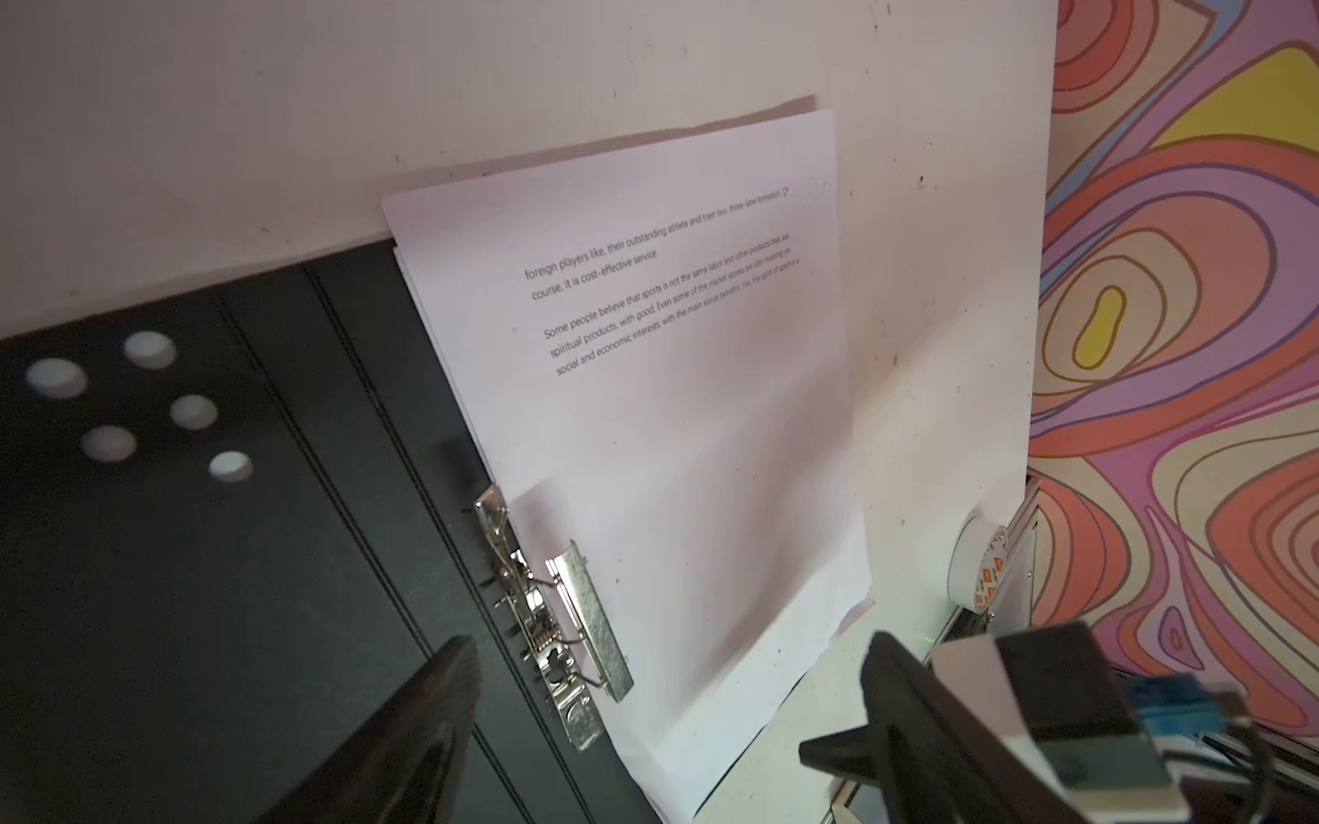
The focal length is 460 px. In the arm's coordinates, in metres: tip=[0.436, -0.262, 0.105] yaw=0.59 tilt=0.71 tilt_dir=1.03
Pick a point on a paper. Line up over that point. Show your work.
Paper: at (625, 284)
Going straight down, the gripper lands at: (503, 523)
Offset right in the image ≈ 0.052 m
Offset up in the image ≈ 0.078 m
Image right, in the arm's axes = (cos(yaw), sin(yaw)) = (cos(0.59), sin(0.59)) = (0.831, 0.556)
Image up, in the arm's axes = (-sin(yaw), cos(yaw)) = (-0.556, 0.831)
Move = offset right * image right + offset up * image up = 0.052 * (0.831, 0.556) + 0.078 * (-0.556, 0.831) = (0.000, 0.094) m
Goal = tip + move = (0.436, -0.262) + (0.000, 0.094) = (0.436, -0.168) m
Length of the move = sqrt(0.000^2 + 0.094^2) = 0.094 m
Lined up to begin with (within 0.02 m)? 0.094 >= 0.02, so no
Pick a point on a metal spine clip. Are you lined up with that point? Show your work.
Metal spine clip: at (543, 633)
Going straight down, the gripper lands at: (503, 523)
Offset right in the image ≈ 0.012 m
Offset up in the image ≈ -0.044 m
Image right, in the arm's axes = (cos(yaw), sin(yaw)) = (cos(0.59), sin(0.59)) = (0.831, 0.556)
Image up, in the arm's axes = (-sin(yaw), cos(yaw)) = (-0.556, 0.831)
Move = offset right * image right + offset up * image up = 0.012 * (0.831, 0.556) + (-0.044) * (-0.556, 0.831) = (0.034, -0.030) m
Goal = tip + move = (0.436, -0.262) + (0.034, -0.030) = (0.470, -0.292) m
Length of the move = sqrt(0.034^2 + (-0.030)^2) = 0.045 m
Lined up (within 0.02 m)? 0.045 >= 0.02, so no
